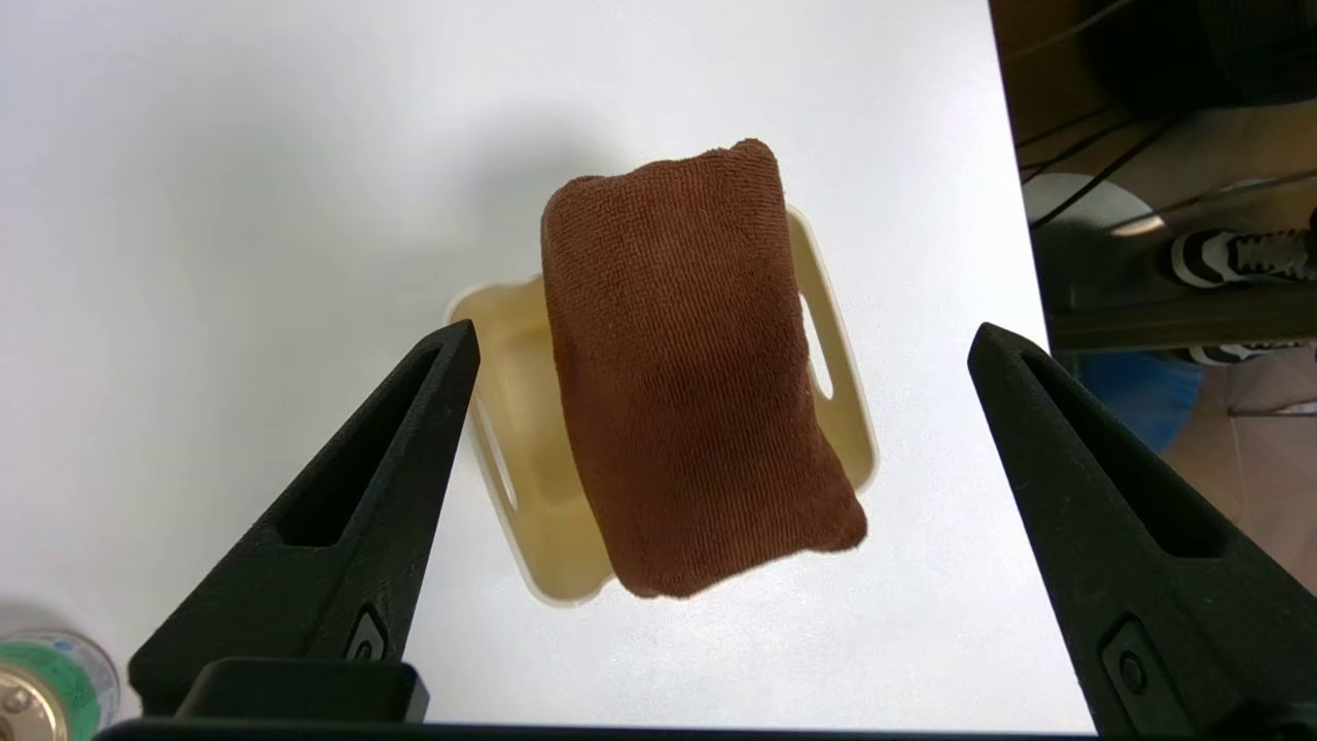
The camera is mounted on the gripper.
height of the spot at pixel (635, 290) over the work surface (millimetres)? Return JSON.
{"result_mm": 167}

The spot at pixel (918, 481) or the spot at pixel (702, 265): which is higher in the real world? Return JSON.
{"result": "spot at pixel (702, 265)"}

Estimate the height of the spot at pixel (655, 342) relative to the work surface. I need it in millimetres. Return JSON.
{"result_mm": 167}

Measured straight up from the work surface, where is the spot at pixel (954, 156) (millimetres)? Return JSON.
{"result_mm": 0}

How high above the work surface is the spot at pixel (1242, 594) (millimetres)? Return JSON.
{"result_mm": 270}

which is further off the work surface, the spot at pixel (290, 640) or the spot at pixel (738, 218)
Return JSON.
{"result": "spot at pixel (290, 640)"}

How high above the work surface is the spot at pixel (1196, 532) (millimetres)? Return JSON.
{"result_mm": 261}

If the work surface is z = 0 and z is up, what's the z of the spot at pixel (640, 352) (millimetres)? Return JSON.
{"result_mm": 165}

